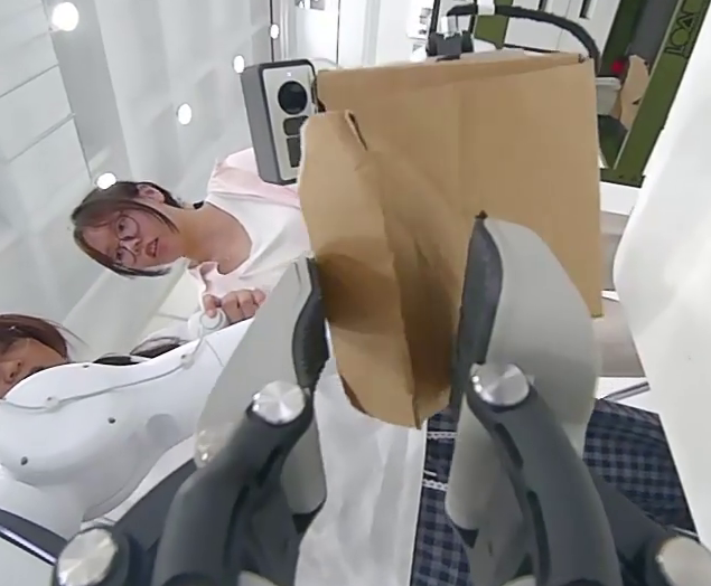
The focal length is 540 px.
What's the range from the camera to the spot at pixel (283, 321)? (in mm) Roughly is fine. Answer in JSON. -> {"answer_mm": 109}
Farther one, the spot at pixel (65, 183) or the spot at pixel (653, 101)? Answer in JSON. -> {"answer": "spot at pixel (65, 183)"}
How far off is the spot at pixel (159, 29) from the spot at pixel (150, 247)? (in mm) Roughly is fine. Answer in JSON. -> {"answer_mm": 5009}
Length of the straight line joining the spot at pixel (401, 511) and the spot at pixel (65, 183)? (in mm) Roughly is fine. Answer in JSON. -> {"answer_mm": 4760}
Let me check the distance from the spot at pixel (653, 101) to the spot at pixel (213, 461). (in mm) Roughly is fine. Answer in JSON. -> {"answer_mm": 1010}
Between the spot at pixel (401, 511) and the spot at pixel (159, 29), which is further from where the shot was taken? Answer in JSON. -> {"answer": "spot at pixel (159, 29)"}
In terms of distance from the camera, does the spot at pixel (213, 461) exceed the spot at pixel (150, 247)? Answer in JSON. -> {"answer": false}
